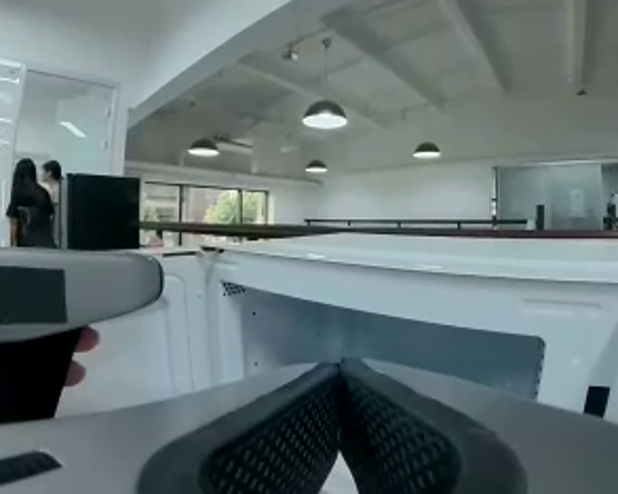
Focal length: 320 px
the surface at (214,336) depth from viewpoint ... 1ft.
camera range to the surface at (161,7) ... 9ft.
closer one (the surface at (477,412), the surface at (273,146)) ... The surface at (477,412).
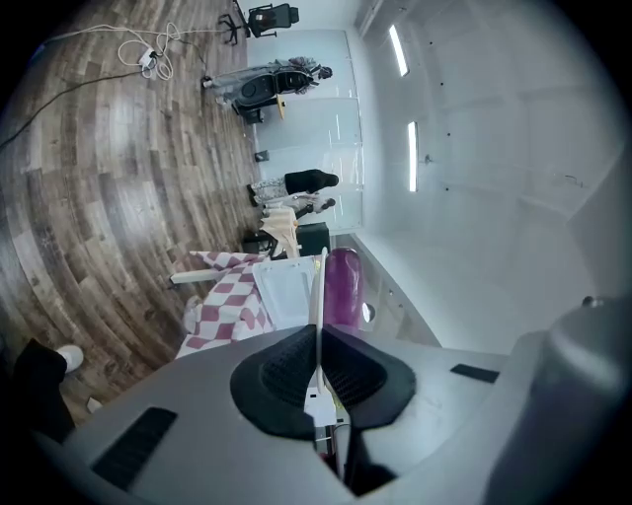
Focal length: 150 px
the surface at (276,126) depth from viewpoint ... 9ft.
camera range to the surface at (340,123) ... 9ft.
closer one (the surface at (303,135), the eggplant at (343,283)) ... The eggplant at (343,283).
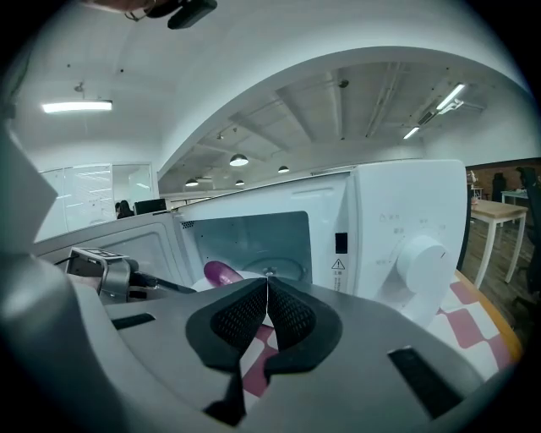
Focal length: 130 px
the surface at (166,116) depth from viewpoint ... 7ft.
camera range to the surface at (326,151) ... 15ft.
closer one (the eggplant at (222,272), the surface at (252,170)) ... The eggplant at (222,272).
